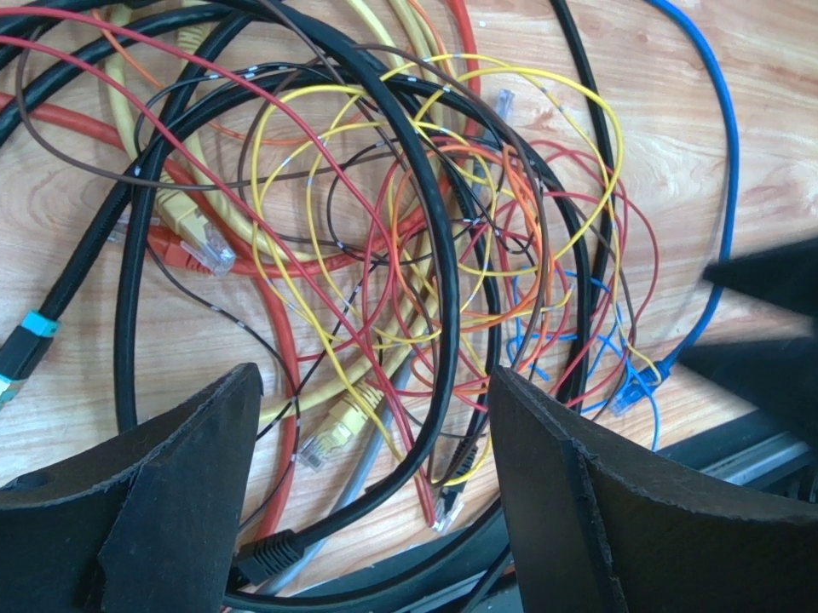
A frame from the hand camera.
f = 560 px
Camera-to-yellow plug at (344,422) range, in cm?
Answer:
approx. 22.6 centimeters
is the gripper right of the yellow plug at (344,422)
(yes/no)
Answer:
yes
